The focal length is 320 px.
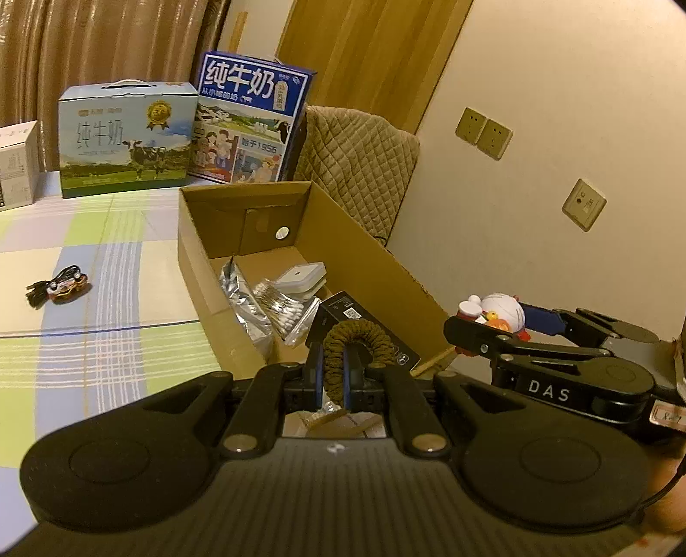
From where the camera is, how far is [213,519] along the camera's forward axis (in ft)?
0.124

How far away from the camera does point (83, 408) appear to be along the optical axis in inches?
9.18

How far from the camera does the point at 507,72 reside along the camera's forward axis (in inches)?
24.65

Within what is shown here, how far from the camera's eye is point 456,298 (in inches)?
34.74

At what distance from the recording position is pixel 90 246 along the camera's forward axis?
38.8cm

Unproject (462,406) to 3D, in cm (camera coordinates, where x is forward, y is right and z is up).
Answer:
(7.3, 3.0, -3.2)

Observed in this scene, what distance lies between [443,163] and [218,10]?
1.128m

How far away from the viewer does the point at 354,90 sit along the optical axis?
72.2 centimetres

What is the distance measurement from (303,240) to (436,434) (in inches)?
19.30

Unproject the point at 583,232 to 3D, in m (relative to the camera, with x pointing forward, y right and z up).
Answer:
(0.561, 0.531, 0.099)

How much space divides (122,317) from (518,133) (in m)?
0.878

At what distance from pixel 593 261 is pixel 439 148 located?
1.755ft

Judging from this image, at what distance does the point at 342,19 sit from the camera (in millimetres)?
563

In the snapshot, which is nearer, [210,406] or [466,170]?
[210,406]

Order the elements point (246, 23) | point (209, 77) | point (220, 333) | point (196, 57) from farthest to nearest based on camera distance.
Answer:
1. point (196, 57)
2. point (246, 23)
3. point (209, 77)
4. point (220, 333)

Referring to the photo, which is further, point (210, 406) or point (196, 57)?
point (196, 57)

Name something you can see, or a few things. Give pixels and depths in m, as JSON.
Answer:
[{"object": "checked desk", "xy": [106, 266], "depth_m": 0.377}, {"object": "cardboard box", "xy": [365, 253], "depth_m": 0.424}]

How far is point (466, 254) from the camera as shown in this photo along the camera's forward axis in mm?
840
